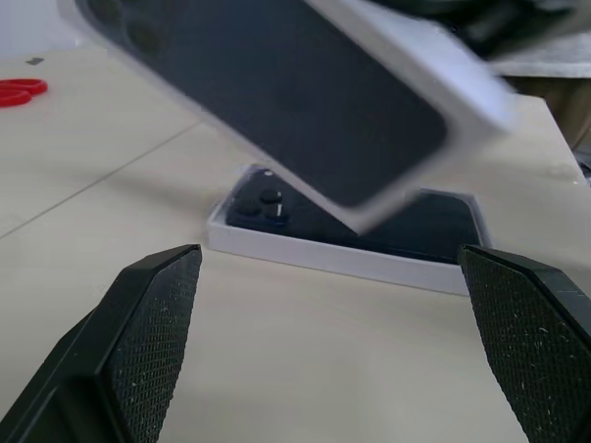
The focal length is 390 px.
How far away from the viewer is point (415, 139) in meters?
0.131

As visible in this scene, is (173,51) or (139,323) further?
(173,51)

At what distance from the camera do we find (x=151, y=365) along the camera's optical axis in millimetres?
70

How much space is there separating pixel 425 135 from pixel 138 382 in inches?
4.33

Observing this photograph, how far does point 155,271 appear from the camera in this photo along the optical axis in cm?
7.5

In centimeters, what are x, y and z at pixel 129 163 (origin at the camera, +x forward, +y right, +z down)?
(34.3, -14.8, -5.2)

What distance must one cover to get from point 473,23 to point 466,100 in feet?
0.168

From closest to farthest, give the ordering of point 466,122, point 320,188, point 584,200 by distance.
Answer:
1. point 466,122
2. point 320,188
3. point 584,200

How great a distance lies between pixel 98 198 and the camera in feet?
0.959

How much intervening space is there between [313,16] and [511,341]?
104 millimetres

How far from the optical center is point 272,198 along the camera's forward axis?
10.28 inches

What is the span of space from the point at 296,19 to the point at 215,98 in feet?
0.146

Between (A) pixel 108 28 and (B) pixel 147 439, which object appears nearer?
(B) pixel 147 439

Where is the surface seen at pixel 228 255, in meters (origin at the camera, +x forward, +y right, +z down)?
(0.248, -0.043, 0.022)

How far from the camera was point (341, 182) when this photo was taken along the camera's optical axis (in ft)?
0.514

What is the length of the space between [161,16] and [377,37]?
76 millimetres

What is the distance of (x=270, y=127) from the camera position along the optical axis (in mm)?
149

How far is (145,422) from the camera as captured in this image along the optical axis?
0.221 feet

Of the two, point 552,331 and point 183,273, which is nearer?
point 552,331

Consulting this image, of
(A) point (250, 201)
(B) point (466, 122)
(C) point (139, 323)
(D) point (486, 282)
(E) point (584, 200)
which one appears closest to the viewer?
(C) point (139, 323)

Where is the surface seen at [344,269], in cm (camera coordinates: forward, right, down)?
(23.5, 3.0, 2.9)

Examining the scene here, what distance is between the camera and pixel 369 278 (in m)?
0.234

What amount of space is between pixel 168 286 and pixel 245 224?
16.7 cm
